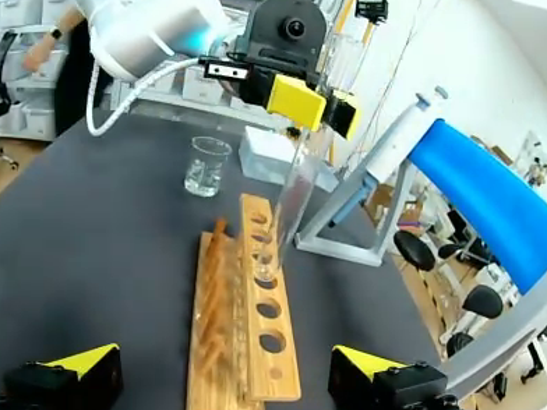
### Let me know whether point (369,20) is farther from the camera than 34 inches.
yes

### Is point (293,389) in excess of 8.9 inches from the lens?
no

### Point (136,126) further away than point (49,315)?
yes

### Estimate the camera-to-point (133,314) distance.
Somewhere near 10.0 inches.

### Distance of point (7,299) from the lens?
It's about 7.7 inches away.

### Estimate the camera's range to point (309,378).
I'd say 10.5 inches.

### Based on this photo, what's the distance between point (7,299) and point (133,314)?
Approximately 5.6 inches.

